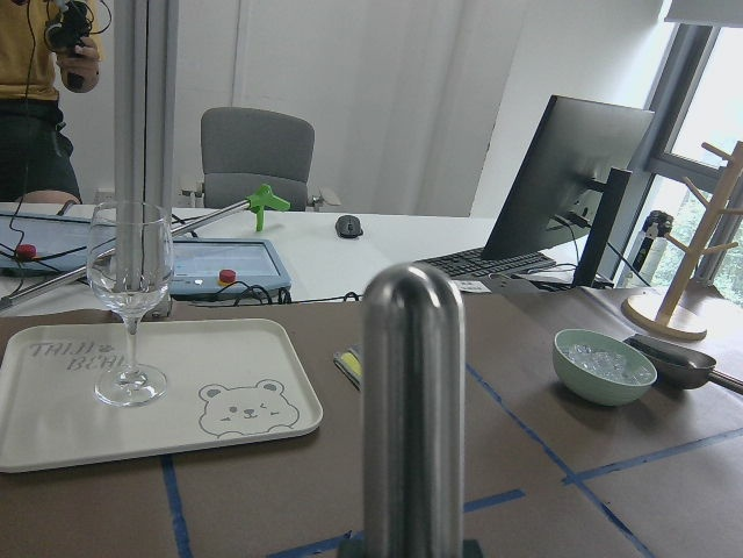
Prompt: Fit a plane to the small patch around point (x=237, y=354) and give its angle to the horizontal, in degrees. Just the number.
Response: 1

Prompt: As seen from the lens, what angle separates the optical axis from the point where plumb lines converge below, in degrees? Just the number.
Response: 66

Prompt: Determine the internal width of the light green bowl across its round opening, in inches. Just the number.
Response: 4.9

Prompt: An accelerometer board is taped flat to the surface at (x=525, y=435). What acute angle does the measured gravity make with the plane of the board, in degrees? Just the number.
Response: 90

